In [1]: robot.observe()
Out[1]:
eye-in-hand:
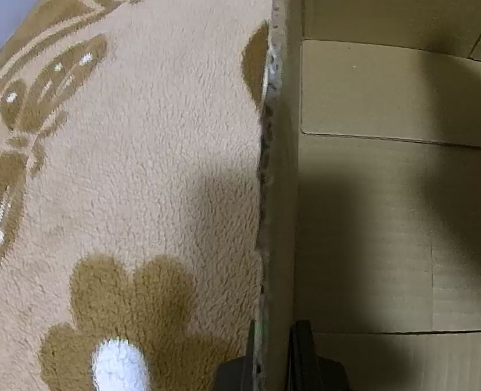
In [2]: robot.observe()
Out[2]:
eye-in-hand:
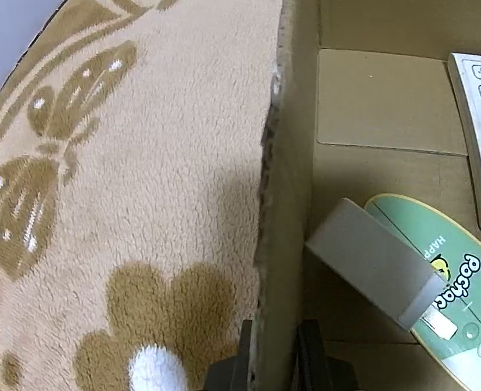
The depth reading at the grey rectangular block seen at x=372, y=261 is 0.116 meters.
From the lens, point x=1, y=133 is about 0.279 meters away.
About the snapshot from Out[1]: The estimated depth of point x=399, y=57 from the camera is 0.191 meters.
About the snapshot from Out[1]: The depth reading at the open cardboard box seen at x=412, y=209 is 0.161 meters.
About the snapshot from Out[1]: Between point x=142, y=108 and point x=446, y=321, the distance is 0.204 meters.
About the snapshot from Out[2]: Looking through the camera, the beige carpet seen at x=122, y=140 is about 0.220 meters away.
